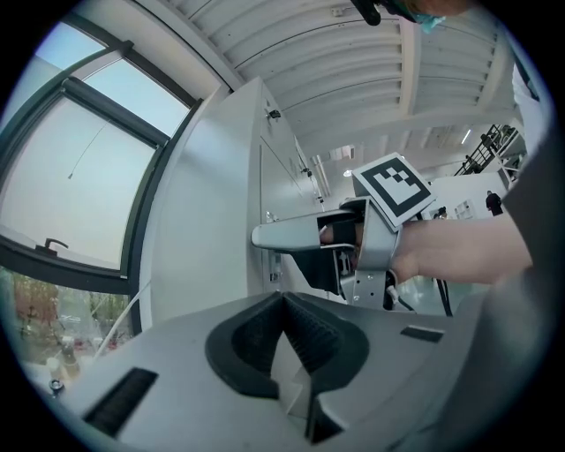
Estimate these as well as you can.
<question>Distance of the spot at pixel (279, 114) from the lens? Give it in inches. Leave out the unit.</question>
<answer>12.0</answer>
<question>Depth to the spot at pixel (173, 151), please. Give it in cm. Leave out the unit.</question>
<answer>62.5</answer>
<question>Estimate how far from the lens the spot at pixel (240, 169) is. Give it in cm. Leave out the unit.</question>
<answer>19.6</answer>
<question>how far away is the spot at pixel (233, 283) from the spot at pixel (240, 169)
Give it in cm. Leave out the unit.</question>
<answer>16.4</answer>
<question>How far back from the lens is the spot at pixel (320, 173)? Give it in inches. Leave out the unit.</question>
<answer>216.9</answer>
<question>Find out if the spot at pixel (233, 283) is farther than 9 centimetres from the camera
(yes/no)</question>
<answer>Yes</answer>
